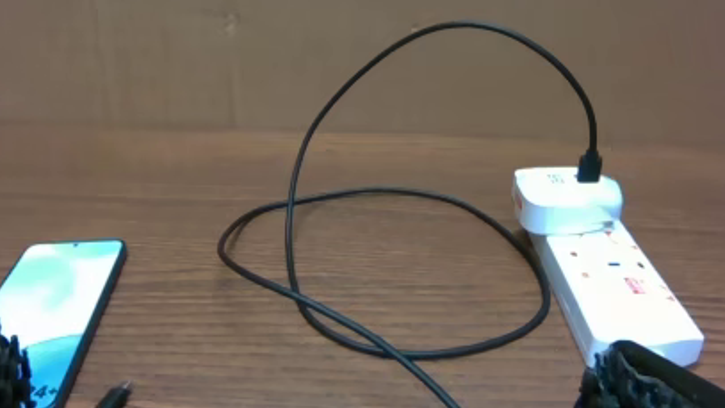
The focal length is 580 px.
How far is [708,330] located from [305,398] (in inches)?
9.80

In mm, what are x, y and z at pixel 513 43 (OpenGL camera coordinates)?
(150, 161, -578)

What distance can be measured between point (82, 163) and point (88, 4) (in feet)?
0.567

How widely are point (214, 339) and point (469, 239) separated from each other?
0.675 feet

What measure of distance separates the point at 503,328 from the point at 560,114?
0.319m

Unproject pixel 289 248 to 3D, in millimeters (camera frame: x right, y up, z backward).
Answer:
(-54, -32, -421)

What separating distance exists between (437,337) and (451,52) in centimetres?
32.6

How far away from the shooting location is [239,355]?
34.6 centimetres

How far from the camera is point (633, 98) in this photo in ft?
1.970

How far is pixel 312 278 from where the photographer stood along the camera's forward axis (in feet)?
1.341

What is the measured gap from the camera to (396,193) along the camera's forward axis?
20.28 inches

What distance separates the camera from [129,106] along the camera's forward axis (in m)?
0.635

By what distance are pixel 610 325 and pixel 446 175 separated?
9.19 inches

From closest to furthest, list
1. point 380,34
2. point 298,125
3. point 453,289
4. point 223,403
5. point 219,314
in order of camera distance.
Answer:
point 223,403
point 219,314
point 453,289
point 380,34
point 298,125

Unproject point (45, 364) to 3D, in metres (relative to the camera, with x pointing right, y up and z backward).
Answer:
(-0.179, -0.091, -0.321)

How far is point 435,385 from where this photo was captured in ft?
1.011

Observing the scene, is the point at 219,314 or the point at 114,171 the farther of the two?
the point at 114,171

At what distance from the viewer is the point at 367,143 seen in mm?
606

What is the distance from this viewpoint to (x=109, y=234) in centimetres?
45.2

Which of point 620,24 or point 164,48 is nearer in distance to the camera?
point 620,24

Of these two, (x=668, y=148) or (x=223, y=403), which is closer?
(x=223, y=403)

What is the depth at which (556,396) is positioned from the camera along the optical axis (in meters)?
0.328

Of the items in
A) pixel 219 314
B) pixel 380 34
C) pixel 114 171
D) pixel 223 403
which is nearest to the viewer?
pixel 223 403
